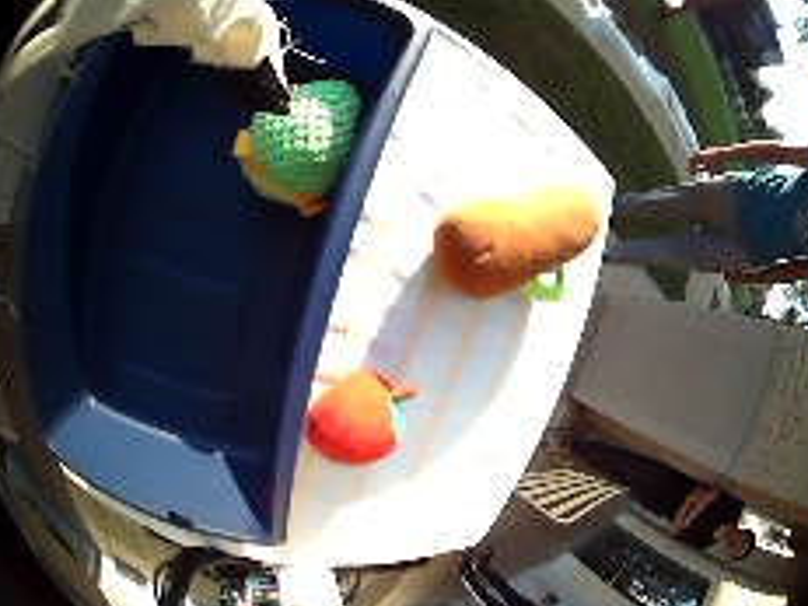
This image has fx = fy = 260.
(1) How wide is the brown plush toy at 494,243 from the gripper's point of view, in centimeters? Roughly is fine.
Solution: 7
